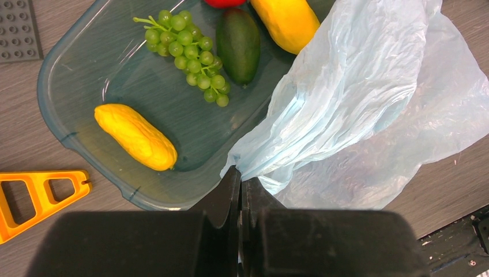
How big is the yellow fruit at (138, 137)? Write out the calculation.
Real size ~ 12.0 cm
Edges: (101, 105), (172, 166)
Size in the image = sqrt((172 - 101)**2 + (166 - 105)**2) = 94 px
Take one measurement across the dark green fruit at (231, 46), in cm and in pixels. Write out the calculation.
Real size ~ 5.6 cm
Edges: (216, 47), (259, 45)
Size in the image = sqrt((259 - 216)**2 + (47 - 45)**2) = 43 px
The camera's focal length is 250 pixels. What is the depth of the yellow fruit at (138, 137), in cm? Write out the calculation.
Depth = focal length * real size / size in the image = 250 * 12.0 / 94 = 31.9 cm
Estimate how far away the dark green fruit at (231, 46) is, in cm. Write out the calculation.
Depth = focal length * real size / size in the image = 250 * 5.6 / 43 = 32.6 cm
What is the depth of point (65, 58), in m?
0.277
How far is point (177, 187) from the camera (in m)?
0.380
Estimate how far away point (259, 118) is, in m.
0.383
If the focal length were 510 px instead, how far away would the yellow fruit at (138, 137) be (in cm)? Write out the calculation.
Depth = focal length * real size / size in the image = 510 * 12.0 / 94 = 65.1 cm
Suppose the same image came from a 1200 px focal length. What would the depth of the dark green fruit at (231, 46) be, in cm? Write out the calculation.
Depth = focal length * real size / size in the image = 1200 * 5.6 / 43 = 156.3 cm
